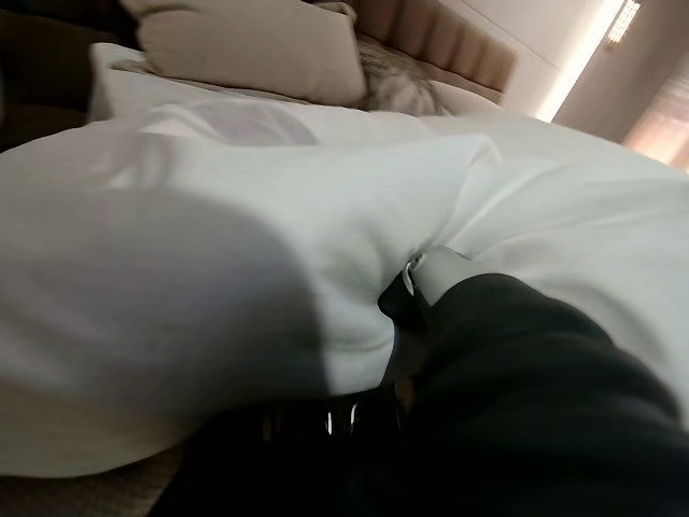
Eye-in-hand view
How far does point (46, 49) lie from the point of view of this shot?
0.738 m

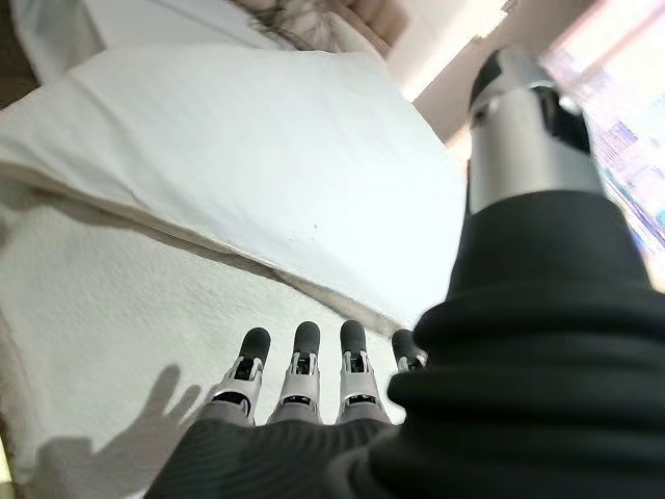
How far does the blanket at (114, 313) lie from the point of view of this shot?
0.307 m

